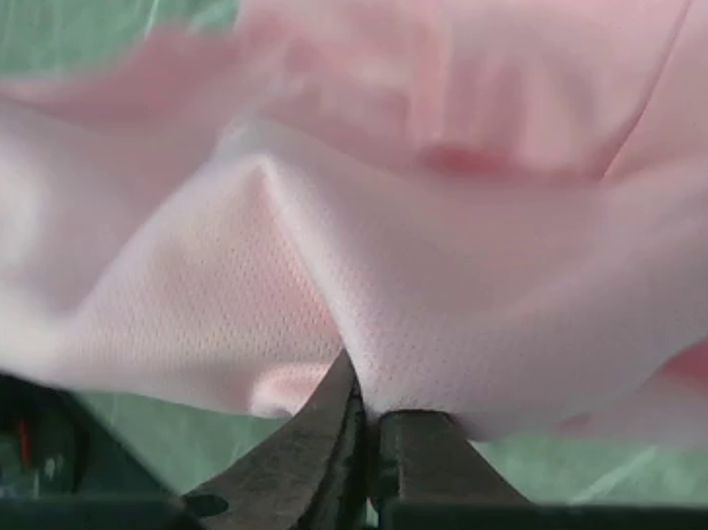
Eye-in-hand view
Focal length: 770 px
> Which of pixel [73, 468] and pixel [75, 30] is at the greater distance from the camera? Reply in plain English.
Of the two, pixel [73, 468] and pixel [75, 30], the farther is pixel [73, 468].
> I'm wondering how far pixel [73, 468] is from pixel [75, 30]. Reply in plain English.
distance from pixel [75, 30] to pixel [73, 468] is roughly 28.7cm
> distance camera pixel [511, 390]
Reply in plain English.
In camera coordinates, pixel [511, 390] has a depth of 12.5cm.
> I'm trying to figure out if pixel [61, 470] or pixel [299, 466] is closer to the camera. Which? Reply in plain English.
Between pixel [61, 470] and pixel [299, 466], the lens is nearest to pixel [299, 466].
